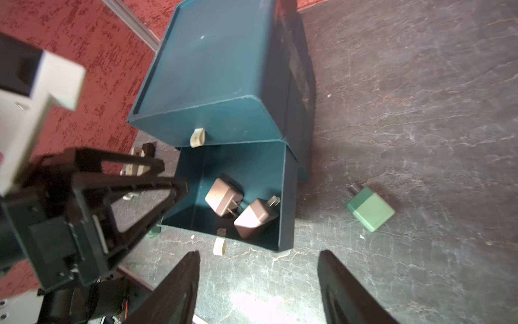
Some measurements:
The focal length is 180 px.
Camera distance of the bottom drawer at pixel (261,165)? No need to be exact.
29 centimetres.
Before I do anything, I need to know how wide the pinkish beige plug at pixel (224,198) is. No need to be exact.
5 centimetres.
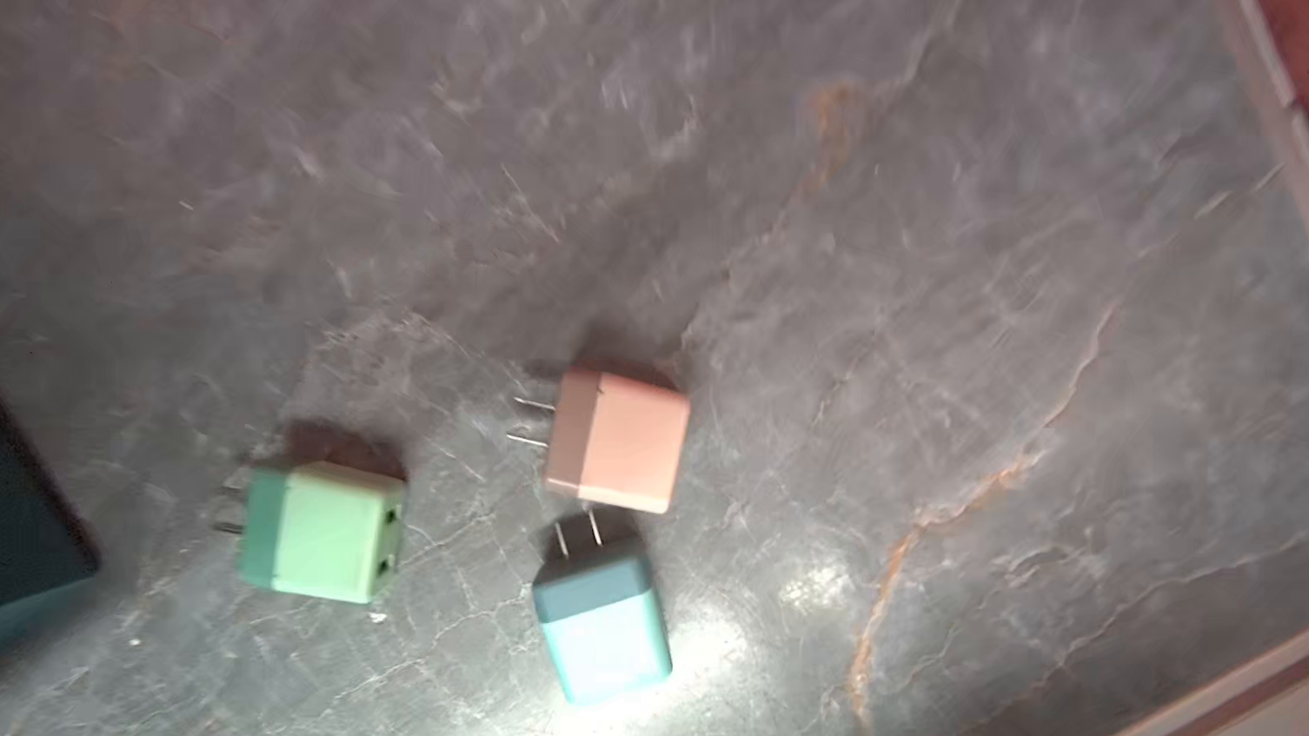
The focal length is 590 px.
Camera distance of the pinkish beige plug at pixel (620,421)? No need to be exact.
20 centimetres.
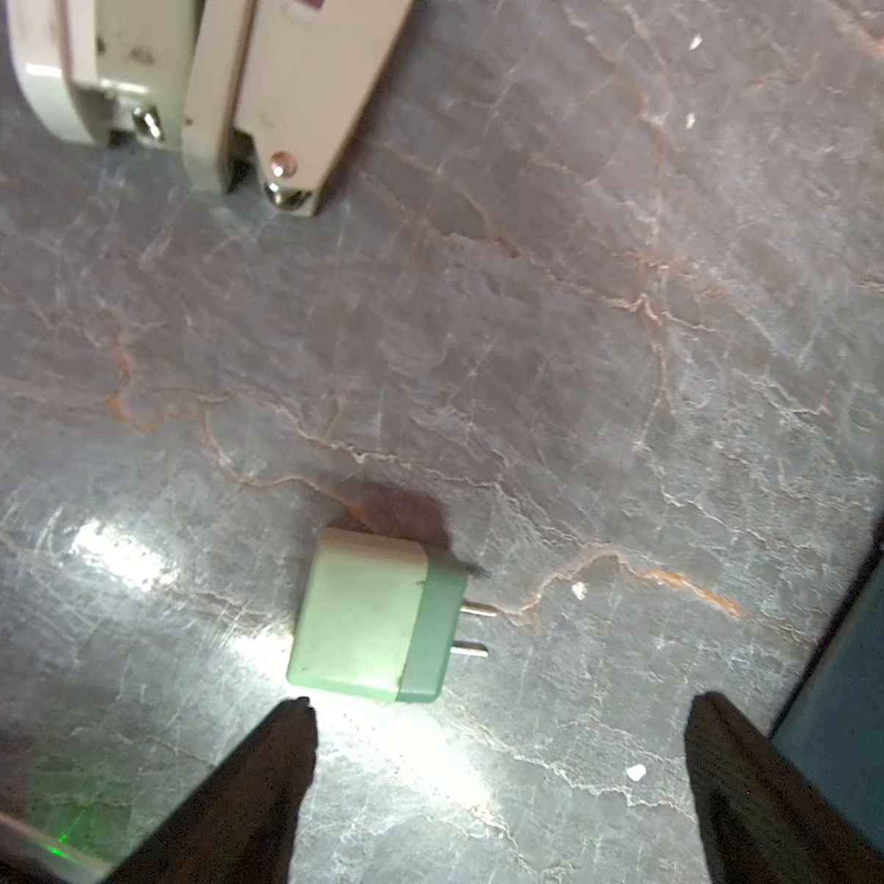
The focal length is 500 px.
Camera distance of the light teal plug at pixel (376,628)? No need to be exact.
14 centimetres.
